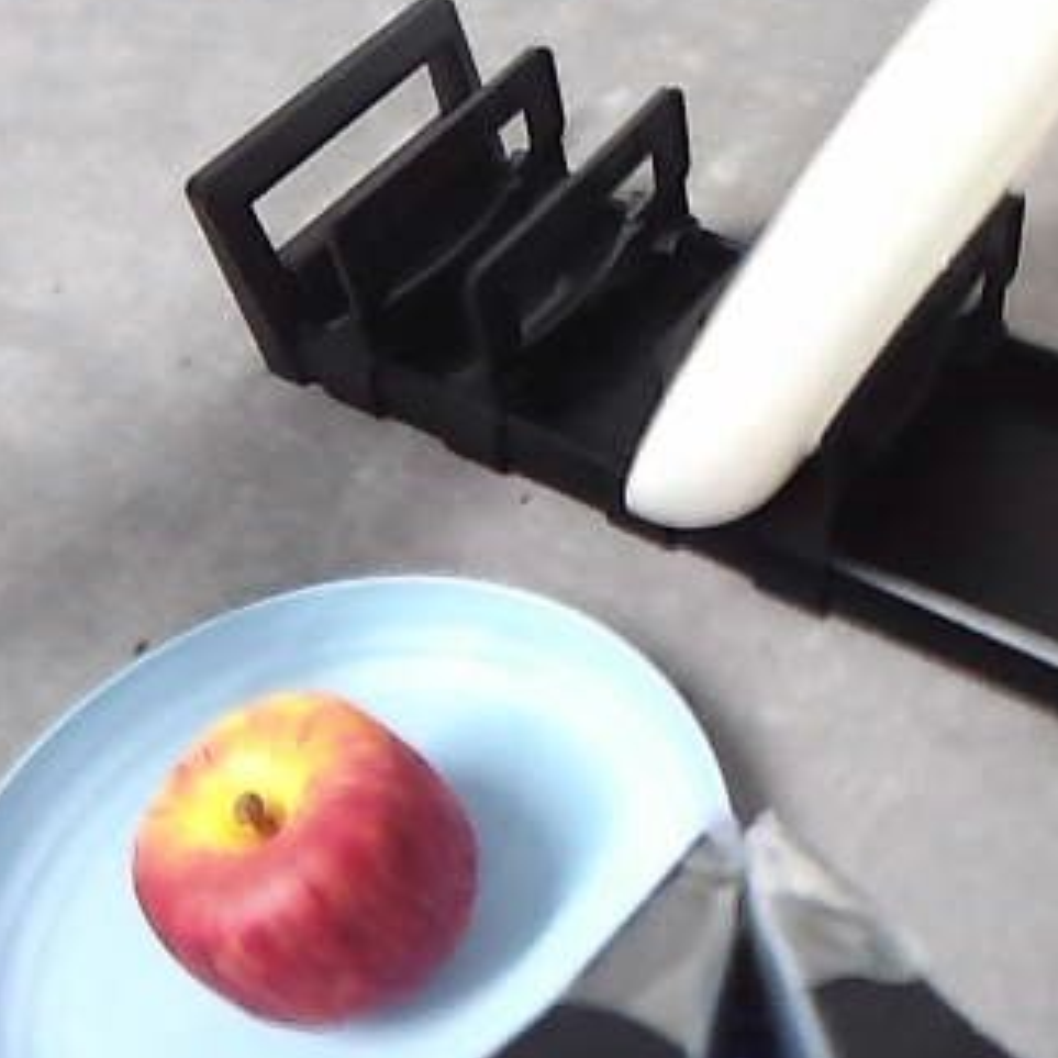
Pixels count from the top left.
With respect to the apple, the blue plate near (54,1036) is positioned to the left in the frame.
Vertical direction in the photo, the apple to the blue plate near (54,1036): down.
